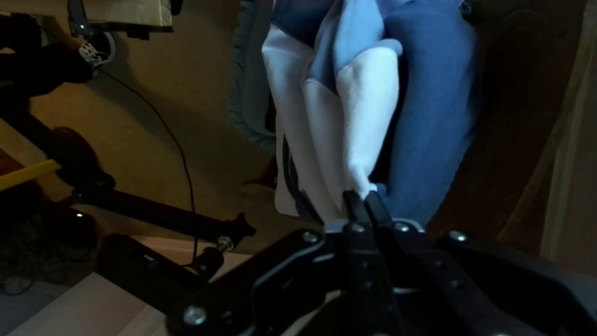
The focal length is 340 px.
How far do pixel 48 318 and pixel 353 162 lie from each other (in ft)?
5.906

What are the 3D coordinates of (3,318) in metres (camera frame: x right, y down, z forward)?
(-1.511, 0.751, 1.739)

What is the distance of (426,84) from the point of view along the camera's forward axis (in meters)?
0.172

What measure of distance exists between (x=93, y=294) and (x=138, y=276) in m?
1.526

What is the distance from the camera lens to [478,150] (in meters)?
0.411

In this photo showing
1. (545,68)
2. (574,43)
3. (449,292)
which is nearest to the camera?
(449,292)

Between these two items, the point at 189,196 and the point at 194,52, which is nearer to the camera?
the point at 194,52

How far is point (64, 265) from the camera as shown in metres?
2.030

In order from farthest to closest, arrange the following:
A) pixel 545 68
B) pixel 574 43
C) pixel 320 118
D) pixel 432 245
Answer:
pixel 545 68, pixel 574 43, pixel 320 118, pixel 432 245

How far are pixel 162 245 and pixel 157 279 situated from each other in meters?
1.608

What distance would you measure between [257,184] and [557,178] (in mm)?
997

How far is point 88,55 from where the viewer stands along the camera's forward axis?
1527 millimetres

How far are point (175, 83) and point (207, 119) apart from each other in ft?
0.675

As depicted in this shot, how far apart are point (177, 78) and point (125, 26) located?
0.824m

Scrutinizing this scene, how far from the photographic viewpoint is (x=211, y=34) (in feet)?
4.418

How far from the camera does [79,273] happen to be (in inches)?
78.12

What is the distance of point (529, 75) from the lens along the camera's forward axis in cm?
35.6

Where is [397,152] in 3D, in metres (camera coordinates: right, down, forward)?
(0.049, -0.009, 0.174)

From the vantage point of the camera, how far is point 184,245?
5.756 ft

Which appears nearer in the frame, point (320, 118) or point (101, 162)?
point (320, 118)

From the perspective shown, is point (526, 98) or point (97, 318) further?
point (97, 318)

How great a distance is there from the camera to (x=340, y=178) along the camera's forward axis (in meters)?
0.174

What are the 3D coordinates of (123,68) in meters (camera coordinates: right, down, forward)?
(-0.799, -0.458, 1.547)
